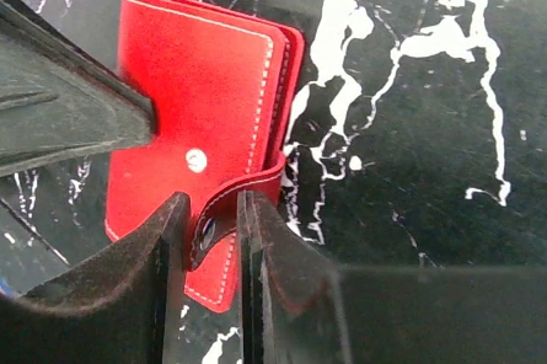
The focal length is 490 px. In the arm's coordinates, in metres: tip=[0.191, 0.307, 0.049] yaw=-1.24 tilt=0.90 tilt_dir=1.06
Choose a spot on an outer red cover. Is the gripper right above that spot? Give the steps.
Outer red cover: at (218, 69)
Spot straight below the gripper: (213, 199)
Error right in the image ~ -0.009 m
Error up in the image ~ 0.038 m
Image right, in the arm's axes = (cos(yaw), sin(yaw)) = (cos(-1.24), sin(-1.24)) = (0.325, -0.946)
Image up, in the arm's axes = (-sin(yaw), cos(yaw)) = (0.946, 0.325)
Move = error right * image right + error up * image up = -0.009 * (0.325, -0.946) + 0.038 * (0.946, 0.325) = (0.033, 0.021) m
New position = tip + move = (0.191, 0.307) + (0.033, 0.021) = (0.224, 0.328) m
Length of the move = sqrt(0.033**2 + 0.021**2) = 0.039 m
Lined up (within 0.02 m)? 0.039 >= 0.02, so no
